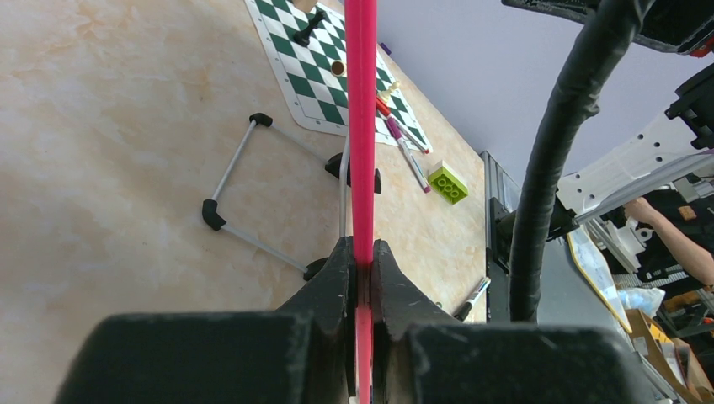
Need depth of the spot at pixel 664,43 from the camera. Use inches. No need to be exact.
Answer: Estimated at 6 in.
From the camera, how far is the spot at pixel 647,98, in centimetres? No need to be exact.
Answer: I'd say 78 cm.
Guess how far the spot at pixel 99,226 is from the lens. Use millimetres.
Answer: Somewhere near 226 mm.
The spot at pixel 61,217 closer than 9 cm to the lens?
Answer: no
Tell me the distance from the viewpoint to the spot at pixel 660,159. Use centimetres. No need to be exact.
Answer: Approximately 46 cm.
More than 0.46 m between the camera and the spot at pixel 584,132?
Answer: yes
